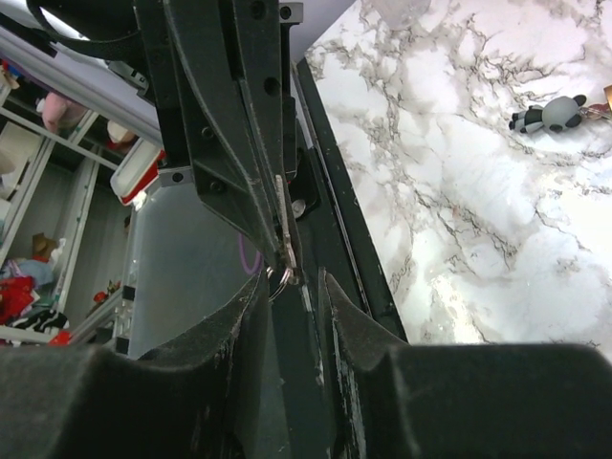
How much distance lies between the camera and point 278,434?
1.296ft

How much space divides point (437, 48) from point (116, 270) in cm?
254.9

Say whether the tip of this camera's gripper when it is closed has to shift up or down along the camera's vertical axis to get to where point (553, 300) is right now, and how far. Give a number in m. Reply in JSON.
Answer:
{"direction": "down", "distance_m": 0.032}

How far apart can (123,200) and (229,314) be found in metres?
2.167

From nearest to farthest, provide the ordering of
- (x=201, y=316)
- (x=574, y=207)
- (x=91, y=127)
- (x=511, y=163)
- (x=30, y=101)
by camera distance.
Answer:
(x=574, y=207) → (x=511, y=163) → (x=201, y=316) → (x=30, y=101) → (x=91, y=127)

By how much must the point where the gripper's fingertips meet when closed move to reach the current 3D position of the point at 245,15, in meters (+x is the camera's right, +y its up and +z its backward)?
(-0.022, 0.114, -0.013)

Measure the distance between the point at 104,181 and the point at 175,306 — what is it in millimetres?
2353

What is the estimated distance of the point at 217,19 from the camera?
0.524ft

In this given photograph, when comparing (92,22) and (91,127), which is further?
(91,127)

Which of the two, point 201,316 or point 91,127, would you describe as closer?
point 201,316

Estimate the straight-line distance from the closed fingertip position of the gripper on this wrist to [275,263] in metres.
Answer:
0.016

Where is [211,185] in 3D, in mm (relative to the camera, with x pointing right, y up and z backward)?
(-53, 25, -207)

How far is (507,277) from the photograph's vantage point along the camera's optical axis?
30.4 cm

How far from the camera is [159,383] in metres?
0.044

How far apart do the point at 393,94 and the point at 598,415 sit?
1.634 ft

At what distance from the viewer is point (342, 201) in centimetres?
47.5

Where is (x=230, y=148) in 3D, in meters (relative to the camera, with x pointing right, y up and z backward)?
(-0.034, 0.036, -0.163)

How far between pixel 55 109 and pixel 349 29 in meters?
2.060

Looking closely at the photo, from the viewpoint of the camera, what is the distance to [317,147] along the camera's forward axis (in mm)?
552

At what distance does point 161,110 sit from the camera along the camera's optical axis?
0.622 feet

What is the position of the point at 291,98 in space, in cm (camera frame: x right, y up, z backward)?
(-1.0, 7.3, -20.5)

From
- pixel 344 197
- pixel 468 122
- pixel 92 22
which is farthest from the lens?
pixel 344 197

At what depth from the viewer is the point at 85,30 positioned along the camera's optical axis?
0.707 feet

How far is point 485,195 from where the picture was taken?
344 millimetres

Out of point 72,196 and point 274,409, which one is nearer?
point 274,409

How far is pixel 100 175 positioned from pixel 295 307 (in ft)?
8.549

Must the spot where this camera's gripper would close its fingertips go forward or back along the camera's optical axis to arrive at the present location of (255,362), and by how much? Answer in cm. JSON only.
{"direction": "back", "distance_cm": 3.6}
